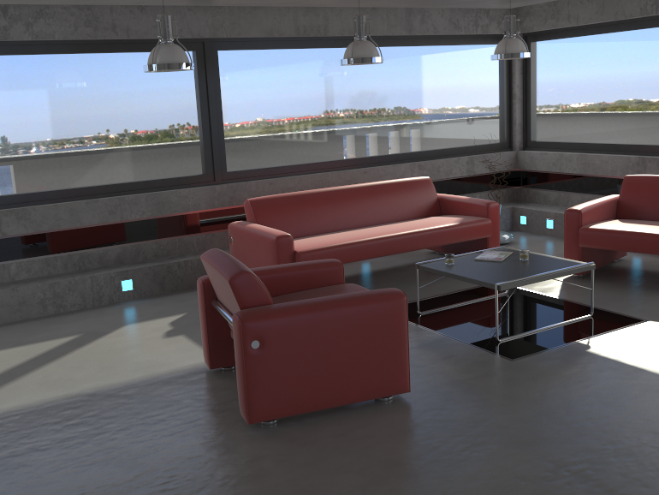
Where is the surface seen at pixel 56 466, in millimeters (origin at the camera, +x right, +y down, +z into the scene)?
(-1428, 1145, 3952)

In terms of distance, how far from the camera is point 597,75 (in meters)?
9.00

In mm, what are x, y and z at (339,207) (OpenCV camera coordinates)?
(99, -404, 7704)

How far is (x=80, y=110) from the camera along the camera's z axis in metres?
7.21

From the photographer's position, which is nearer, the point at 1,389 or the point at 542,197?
the point at 1,389

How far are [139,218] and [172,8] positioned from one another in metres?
2.09

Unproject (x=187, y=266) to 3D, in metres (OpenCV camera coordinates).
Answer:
(-1.41, 0.19, 7.51)

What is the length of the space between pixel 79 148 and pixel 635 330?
5175 millimetres

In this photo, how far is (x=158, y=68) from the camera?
5.68 meters

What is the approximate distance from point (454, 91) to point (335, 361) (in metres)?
6.00

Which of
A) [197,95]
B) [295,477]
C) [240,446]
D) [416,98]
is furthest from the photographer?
[416,98]

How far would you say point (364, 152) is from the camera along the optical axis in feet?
29.4

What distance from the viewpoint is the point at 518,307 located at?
251 inches

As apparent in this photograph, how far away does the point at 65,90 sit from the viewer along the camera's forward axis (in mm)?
7113

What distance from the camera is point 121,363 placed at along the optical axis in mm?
5483

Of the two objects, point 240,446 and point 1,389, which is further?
point 1,389

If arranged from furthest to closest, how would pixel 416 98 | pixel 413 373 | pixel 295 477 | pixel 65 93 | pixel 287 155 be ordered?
1. pixel 416 98
2. pixel 287 155
3. pixel 65 93
4. pixel 413 373
5. pixel 295 477

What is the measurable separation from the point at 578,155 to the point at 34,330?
253 inches

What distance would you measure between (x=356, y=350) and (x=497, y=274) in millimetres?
1826

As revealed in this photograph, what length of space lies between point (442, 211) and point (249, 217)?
2249mm

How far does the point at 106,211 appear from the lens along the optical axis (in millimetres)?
7330

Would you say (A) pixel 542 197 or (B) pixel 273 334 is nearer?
(B) pixel 273 334

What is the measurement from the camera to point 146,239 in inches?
298
